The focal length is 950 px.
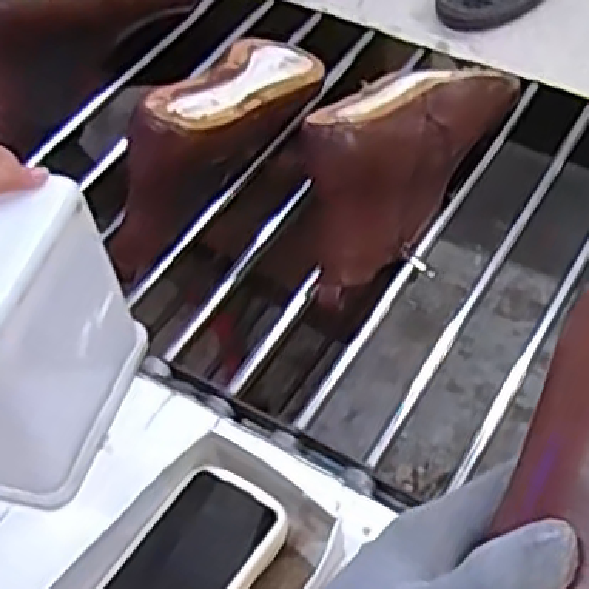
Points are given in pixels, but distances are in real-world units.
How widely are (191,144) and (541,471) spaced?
1.522 ft

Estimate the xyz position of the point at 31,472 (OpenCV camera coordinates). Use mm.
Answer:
(-156, 107, 574)

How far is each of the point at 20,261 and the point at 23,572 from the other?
0.649 ft

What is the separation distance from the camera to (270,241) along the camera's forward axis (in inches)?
31.23

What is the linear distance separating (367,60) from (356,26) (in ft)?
0.184

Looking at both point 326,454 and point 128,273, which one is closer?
point 326,454

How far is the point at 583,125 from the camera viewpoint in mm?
858

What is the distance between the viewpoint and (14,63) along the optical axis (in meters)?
0.847

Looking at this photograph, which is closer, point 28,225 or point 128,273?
point 28,225

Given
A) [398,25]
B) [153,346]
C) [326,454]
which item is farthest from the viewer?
[398,25]

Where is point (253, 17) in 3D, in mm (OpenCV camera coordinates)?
(-41, -287, 999)

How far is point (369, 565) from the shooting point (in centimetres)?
31.7

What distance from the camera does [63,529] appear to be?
0.595 m

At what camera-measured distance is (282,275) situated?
76.0cm

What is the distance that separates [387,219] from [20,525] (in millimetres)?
343

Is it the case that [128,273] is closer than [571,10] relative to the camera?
Yes

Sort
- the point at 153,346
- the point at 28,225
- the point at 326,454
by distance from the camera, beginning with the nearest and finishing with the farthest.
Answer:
the point at 28,225, the point at 326,454, the point at 153,346

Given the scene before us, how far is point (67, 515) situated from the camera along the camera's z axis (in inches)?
23.59

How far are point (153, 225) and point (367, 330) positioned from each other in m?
0.185

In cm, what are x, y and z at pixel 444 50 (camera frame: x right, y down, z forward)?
(14.7, -23.8, 92.5)

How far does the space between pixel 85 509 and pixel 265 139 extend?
1.214 ft

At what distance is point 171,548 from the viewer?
0.572m

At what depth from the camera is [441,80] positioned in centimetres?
78.1
